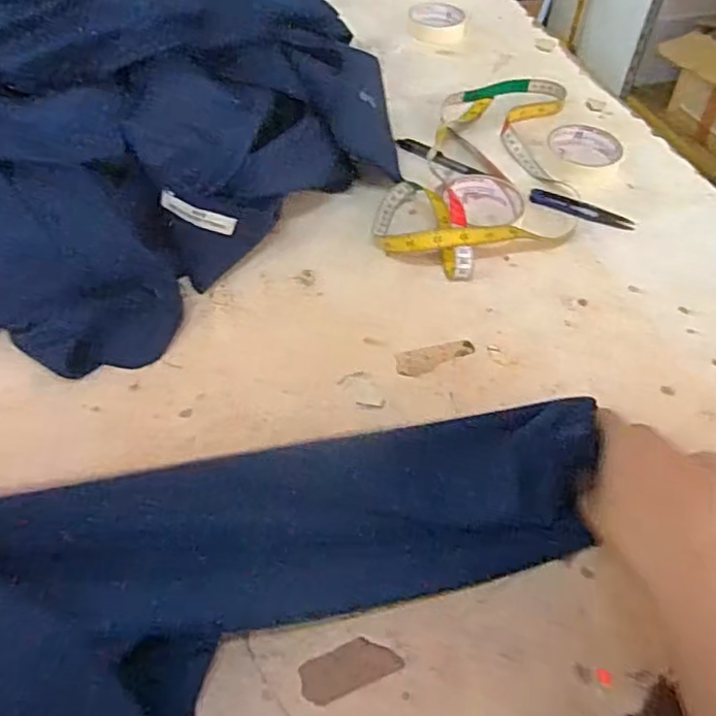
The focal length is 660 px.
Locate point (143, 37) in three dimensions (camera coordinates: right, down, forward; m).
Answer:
(-0.188, -0.283, 0.552)

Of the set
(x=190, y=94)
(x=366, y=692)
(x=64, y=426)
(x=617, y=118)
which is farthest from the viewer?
(x=617, y=118)

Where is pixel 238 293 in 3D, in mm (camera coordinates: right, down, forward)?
(-103, -59, 574)

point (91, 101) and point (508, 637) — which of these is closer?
point (508, 637)

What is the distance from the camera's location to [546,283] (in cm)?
58.5

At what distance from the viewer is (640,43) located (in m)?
1.753

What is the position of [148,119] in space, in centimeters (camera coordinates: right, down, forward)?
(-17.5, -20.2, 53.4)

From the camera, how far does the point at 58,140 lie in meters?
0.517

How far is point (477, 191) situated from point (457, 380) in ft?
0.768

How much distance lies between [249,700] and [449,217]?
40.2cm

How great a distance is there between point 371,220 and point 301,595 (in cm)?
35.2

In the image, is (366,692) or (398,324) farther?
(398,324)

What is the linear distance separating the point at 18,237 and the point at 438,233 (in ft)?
1.127

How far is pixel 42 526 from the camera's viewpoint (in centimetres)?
41.9

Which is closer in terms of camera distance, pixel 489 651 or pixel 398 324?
pixel 489 651

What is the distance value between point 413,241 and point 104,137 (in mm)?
271

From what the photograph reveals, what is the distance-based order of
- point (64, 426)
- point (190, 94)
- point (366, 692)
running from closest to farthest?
point (366, 692)
point (64, 426)
point (190, 94)

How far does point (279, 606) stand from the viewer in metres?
0.417

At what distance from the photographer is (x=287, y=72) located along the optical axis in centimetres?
57.9

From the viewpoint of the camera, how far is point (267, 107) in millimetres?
567

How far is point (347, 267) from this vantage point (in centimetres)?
60.2

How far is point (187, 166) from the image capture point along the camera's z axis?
1.765 ft

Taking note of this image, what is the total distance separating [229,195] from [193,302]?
9.6cm
